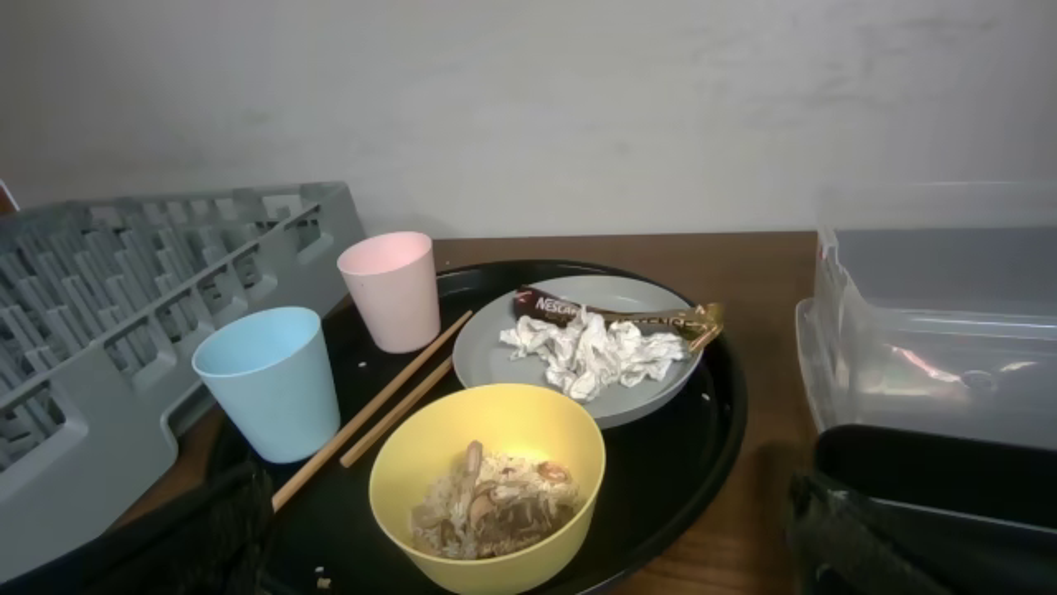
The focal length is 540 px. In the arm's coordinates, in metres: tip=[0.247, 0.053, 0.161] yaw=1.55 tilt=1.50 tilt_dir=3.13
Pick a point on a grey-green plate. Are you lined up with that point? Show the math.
Grey-green plate: at (621, 295)
Spot straight below the gripper: below the picture
Gap right in the picture ≈ 0.063 m
Gap up in the picture ≈ 0.343 m
Picture right, in the arm's axes = (cos(yaw), sin(yaw)) = (cos(1.55), sin(1.55)) = (0.021, 1.000)
Picture up, in the arm's axes = (-sin(yaw), cos(yaw)) = (-1.000, 0.021)
Move = gap right × picture right + gap up × picture up = 0.063 × (0.021, 1.000) + 0.343 × (-1.000, 0.021) = (-0.342, 0.070) m
Goal = tip + move = (0.247, 0.053) + (-0.342, 0.070) = (-0.095, 0.123) m
Distance to move = √((-0.342)² + 0.070²) = 0.349 m
Lined up (within 0.02 m)? 0.349 ≥ 0.02, so no
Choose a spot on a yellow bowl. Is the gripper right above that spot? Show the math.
Yellow bowl: at (526, 420)
Spot straight below the gripper: below the picture
Gap right in the picture ≈ -0.019 m
Gap up in the picture ≈ 0.183 m
Picture right, in the arm's axes = (cos(yaw), sin(yaw)) = (cos(1.55), sin(1.55)) = (0.021, 1.000)
Picture up, in the arm's axes = (-sin(yaw), cos(yaw)) = (-1.000, 0.021)
Move = gap right × picture right + gap up × picture up = -0.019 × (0.021, 1.000) + 0.183 × (-1.000, 0.021) = (-0.183, -0.015) m
Goal = tip + move = (0.247, 0.053) + (-0.183, -0.015) = (0.064, 0.038) m
Distance to move = √((-0.183)² + (-0.015)²) = 0.184 m
Lined up (within 0.02 m)? 0.184 ≥ 0.02, so no
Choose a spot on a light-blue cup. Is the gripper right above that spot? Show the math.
Light-blue cup: at (294, 395)
Spot straight below the gripper: below the picture
Gap right in the picture ≈ -0.157 m
Gap up in the picture ≈ 0.191 m
Picture right, in the arm's axes = (cos(yaw), sin(yaw)) = (cos(1.55), sin(1.55)) = (0.021, 1.000)
Picture up, in the arm's axes = (-sin(yaw), cos(yaw)) = (-1.000, 0.021)
Move = gap right × picture right + gap up × picture up = -0.157 × (0.021, 1.000) + 0.191 × (-1.000, 0.021) = (-0.194, -0.153) m
Goal = tip + move = (0.247, 0.053) + (-0.194, -0.153) = (0.053, -0.100) m
Distance to move = √((-0.194)² + (-0.153)²) = 0.247 m
Lined up (within 0.02 m)? 0.247 ≥ 0.02, so no
